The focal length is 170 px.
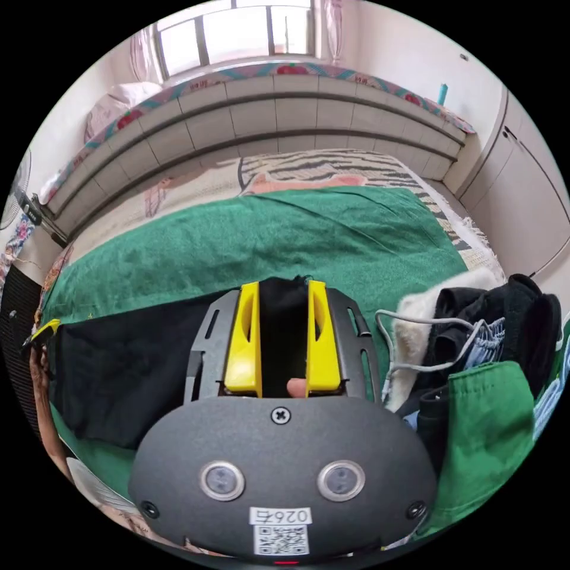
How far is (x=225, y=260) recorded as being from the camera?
316mm

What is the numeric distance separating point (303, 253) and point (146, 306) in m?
0.353

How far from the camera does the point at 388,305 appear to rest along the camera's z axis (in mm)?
273

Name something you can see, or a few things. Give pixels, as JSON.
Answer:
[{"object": "grey cord", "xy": [415, 338]}]

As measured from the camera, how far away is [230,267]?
312 millimetres

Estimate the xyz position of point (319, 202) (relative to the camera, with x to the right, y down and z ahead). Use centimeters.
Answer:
(7.5, -20.7, 35.7)

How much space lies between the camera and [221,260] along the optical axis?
0.316m

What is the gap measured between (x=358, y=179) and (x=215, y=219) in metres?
0.429

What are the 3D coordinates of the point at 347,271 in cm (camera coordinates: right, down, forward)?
(11.2, -3.7, 30.3)

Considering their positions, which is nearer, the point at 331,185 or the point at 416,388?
the point at 416,388

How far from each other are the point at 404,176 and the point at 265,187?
0.526 metres

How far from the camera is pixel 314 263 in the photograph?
1.017ft

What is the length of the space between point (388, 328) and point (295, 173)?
48.4 centimetres

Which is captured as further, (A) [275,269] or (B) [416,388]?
(A) [275,269]

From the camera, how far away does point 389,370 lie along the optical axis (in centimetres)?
22.9

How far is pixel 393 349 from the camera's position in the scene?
0.236 m

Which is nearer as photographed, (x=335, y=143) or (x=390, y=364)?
(x=390, y=364)

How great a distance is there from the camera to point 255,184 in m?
0.432
